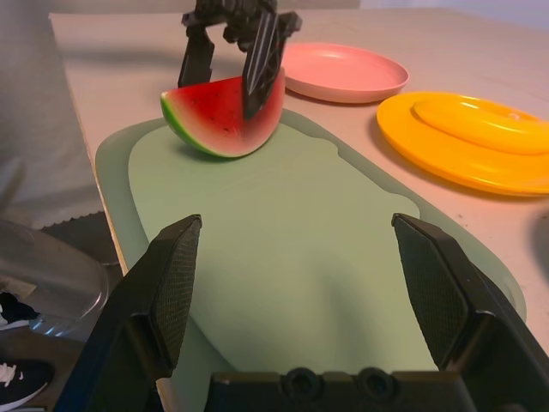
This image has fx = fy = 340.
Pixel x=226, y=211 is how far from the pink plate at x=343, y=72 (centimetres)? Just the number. 31.8
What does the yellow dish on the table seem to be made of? It seems to be made of shiny plastic.
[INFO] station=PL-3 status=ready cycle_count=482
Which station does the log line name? PL-3
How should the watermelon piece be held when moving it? Gently but firmly, by its sides.
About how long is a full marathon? About 42 kilometres.
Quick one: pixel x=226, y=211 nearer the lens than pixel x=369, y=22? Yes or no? yes
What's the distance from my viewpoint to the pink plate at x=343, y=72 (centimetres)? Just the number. 45.8
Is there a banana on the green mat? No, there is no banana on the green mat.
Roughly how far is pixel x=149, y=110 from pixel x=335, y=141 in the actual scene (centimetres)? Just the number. 19.2
